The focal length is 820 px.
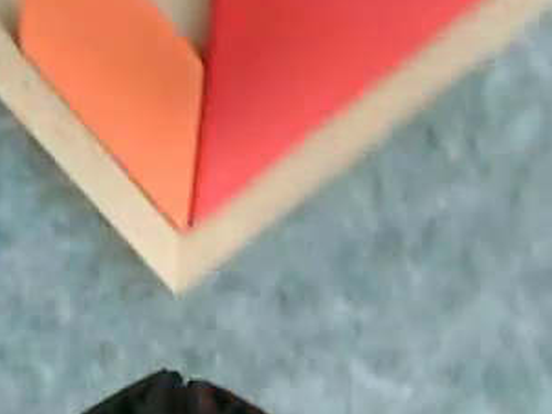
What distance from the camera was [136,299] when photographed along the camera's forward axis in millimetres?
179

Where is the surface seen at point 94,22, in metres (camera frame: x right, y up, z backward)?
(-0.034, 0.035, -0.157)

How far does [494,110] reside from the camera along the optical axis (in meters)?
0.182

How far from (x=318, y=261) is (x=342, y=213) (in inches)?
0.46

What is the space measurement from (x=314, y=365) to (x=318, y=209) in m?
0.036

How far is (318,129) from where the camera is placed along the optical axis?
16.8cm

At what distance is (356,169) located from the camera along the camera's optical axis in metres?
0.180

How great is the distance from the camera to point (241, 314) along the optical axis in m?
0.182

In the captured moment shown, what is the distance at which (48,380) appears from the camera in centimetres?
17.9

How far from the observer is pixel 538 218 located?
0.616ft

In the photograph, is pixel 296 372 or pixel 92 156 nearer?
pixel 92 156

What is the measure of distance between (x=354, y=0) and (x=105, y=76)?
0.165 feet

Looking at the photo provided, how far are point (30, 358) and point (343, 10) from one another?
99mm

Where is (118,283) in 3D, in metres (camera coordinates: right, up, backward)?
(-0.034, -0.016, -0.177)

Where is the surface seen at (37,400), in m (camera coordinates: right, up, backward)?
(-0.053, -0.043, -0.180)

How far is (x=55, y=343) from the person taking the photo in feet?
0.584

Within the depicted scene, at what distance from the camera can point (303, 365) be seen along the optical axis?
18.7 centimetres

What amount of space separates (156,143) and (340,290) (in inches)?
2.11

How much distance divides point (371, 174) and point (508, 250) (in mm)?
37
